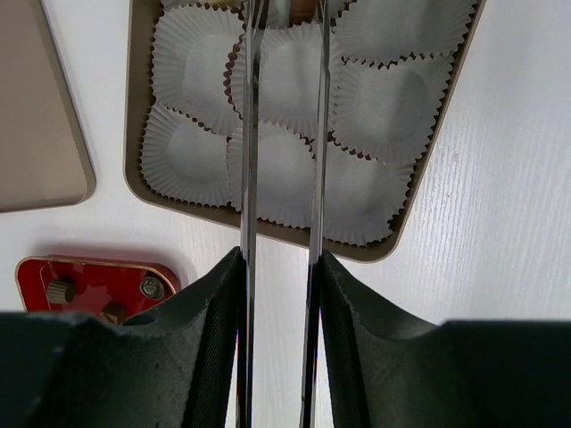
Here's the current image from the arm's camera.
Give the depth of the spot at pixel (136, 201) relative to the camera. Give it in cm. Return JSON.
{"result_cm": 29.7}

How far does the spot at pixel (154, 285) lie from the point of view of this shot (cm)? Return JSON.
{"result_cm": 30.4}

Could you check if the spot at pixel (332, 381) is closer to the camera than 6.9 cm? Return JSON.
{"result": false}

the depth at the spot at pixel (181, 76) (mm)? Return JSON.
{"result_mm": 246}

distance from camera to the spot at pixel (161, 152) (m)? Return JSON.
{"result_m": 0.260}

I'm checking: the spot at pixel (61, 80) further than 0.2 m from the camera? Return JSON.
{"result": true}

